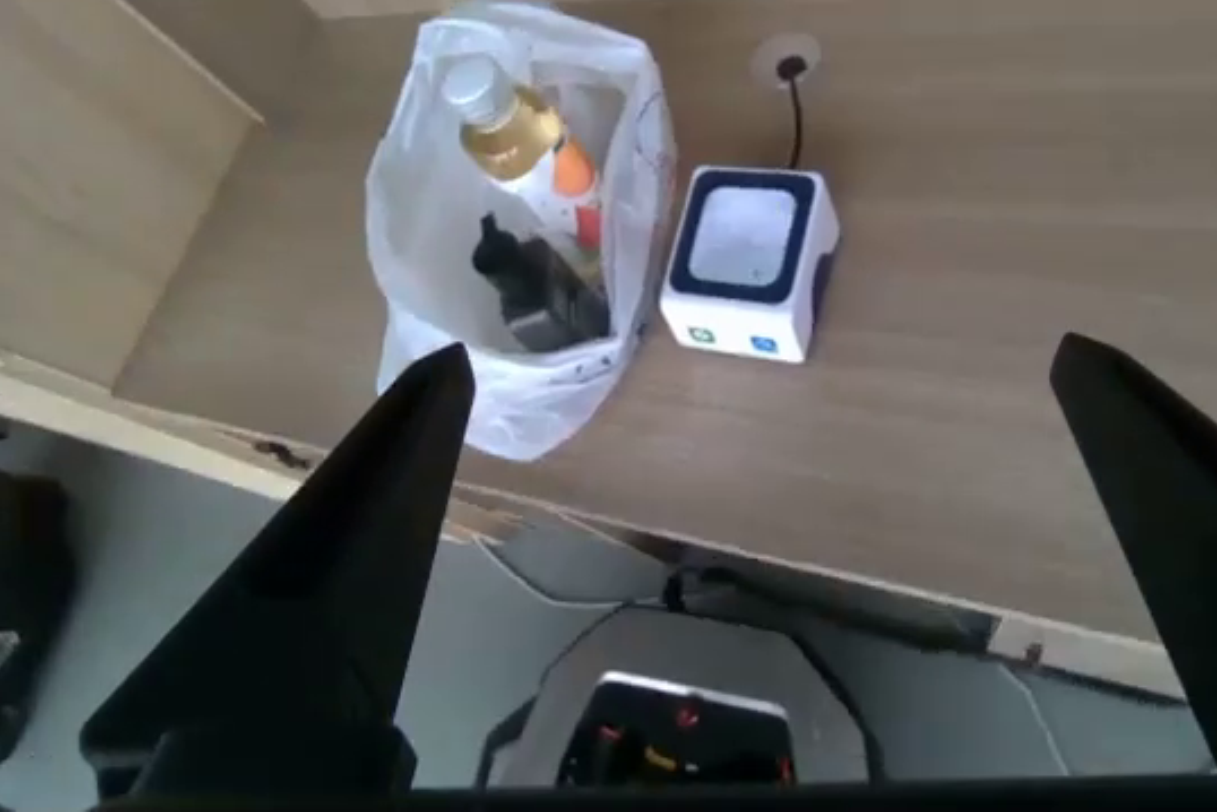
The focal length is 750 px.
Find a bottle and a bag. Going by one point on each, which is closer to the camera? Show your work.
Bottle: at (519, 145), depth ≈ 46.4 cm
Bag: at (584, 64), depth ≈ 53.6 cm
Comparison: 46.4 < 53.6
Closer to the camera: bottle
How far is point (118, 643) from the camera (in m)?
1.456
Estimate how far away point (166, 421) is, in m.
0.760
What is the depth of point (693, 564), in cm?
120.3
